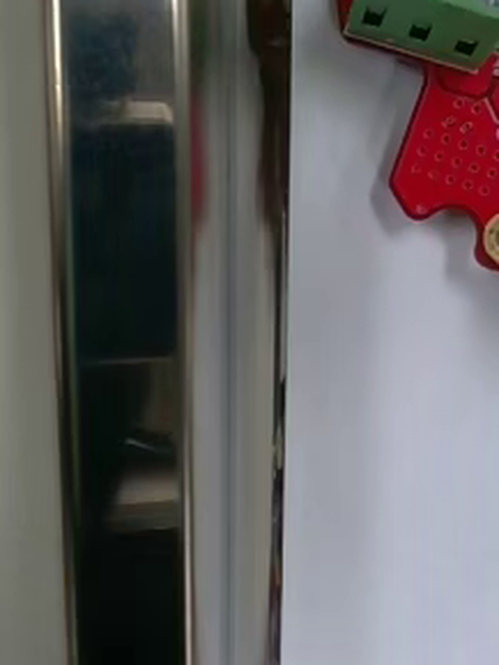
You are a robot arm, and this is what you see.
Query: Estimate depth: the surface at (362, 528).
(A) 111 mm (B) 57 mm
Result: (A) 111 mm
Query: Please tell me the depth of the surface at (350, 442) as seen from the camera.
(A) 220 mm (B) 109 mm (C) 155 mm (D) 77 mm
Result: (B) 109 mm
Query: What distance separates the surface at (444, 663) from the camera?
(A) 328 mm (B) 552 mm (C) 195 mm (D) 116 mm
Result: (D) 116 mm
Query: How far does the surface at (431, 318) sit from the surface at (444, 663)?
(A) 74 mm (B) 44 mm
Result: (B) 44 mm
